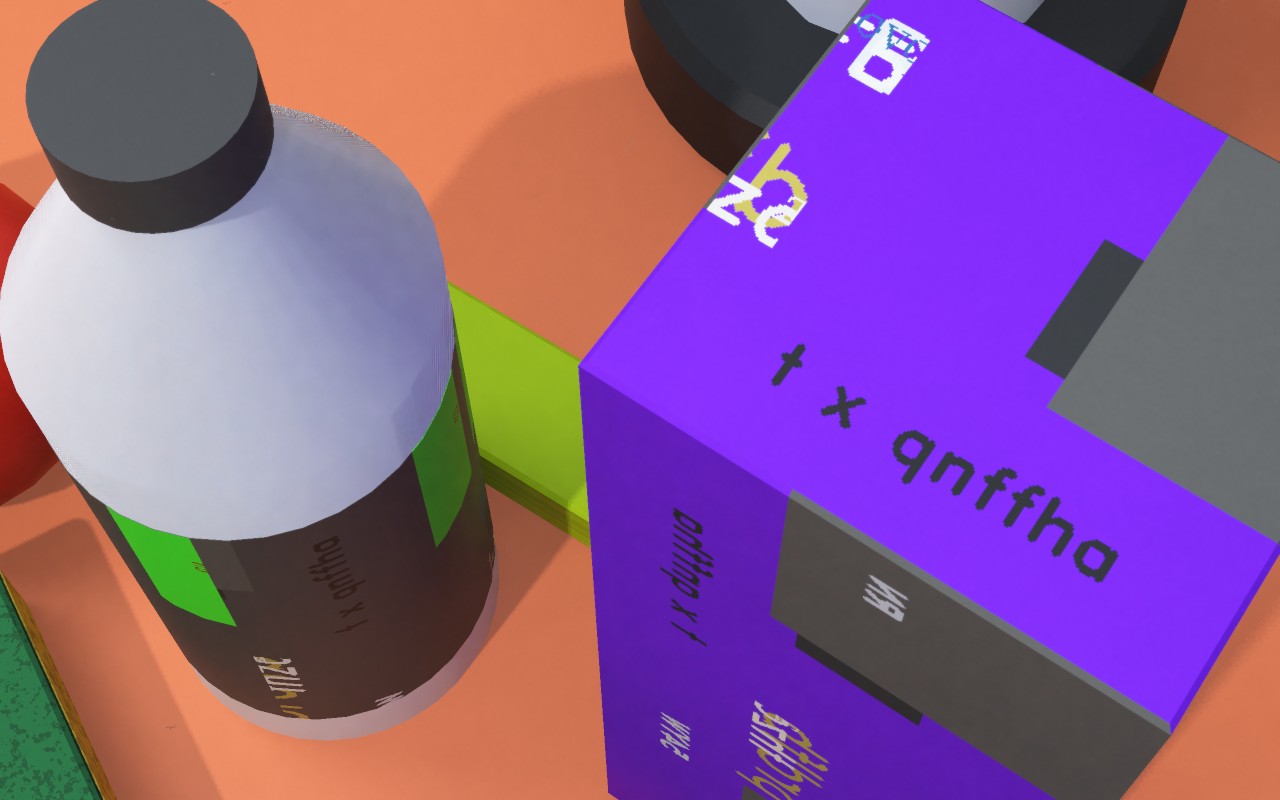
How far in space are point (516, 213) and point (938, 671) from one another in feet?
0.804

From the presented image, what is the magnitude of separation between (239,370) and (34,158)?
211 mm

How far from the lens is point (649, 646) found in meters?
0.313

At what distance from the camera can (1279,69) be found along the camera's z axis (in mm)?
488

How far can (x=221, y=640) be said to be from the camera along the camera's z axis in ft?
1.204

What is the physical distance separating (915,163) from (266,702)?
0.661ft

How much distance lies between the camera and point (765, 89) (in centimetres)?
44.4

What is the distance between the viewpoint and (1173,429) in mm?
235

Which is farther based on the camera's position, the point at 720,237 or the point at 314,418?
the point at 314,418

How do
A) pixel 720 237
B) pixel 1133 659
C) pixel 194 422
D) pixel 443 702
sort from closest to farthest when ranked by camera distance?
1. pixel 1133 659
2. pixel 720 237
3. pixel 194 422
4. pixel 443 702

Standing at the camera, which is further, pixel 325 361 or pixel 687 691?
pixel 687 691

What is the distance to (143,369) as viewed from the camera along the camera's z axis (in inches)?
11.46

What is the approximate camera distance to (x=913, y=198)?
248 mm

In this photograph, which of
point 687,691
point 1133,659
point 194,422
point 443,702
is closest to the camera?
point 1133,659

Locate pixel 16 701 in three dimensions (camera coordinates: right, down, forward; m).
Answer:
(-0.118, 0.057, 0.391)

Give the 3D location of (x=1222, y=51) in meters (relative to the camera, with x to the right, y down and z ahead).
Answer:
(0.139, -0.083, 0.490)

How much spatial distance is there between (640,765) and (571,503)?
0.215 ft

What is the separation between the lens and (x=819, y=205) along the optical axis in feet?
0.814

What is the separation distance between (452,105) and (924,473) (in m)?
0.274

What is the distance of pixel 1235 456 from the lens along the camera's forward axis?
23.4 centimetres

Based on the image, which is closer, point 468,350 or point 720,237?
point 720,237

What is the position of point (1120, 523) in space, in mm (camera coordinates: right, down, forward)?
(54, 14, 230)

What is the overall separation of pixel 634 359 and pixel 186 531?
0.351ft
